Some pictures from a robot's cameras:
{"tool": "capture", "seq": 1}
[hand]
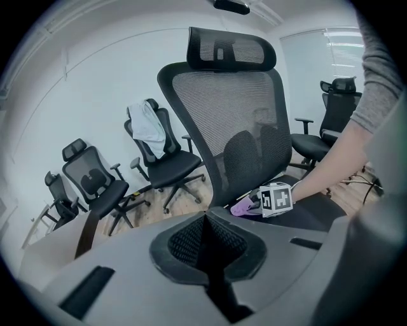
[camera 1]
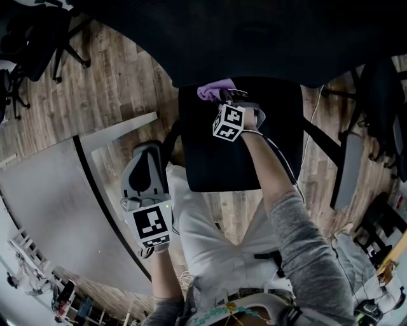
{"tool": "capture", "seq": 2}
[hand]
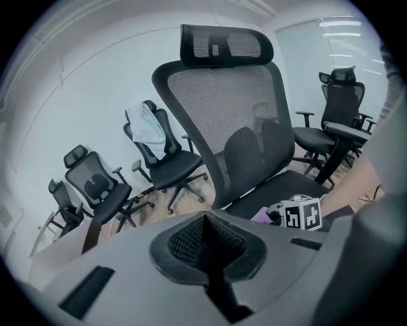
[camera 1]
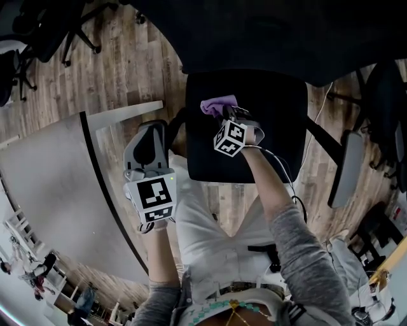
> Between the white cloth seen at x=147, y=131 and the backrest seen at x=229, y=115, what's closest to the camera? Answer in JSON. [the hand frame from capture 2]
{"value": "backrest"}
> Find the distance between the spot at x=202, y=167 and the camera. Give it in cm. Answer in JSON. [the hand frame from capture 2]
{"value_cm": 144.2}
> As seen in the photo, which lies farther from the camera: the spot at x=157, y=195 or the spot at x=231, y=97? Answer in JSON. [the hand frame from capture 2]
{"value": "spot at x=157, y=195"}
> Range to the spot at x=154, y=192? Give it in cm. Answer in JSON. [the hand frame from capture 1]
{"value_cm": 129.9}
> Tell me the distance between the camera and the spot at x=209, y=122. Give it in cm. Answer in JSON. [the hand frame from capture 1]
{"value_cm": 27.2}
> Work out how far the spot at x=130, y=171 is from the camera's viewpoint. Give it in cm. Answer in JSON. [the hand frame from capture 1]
{"value_cm": 114.3}
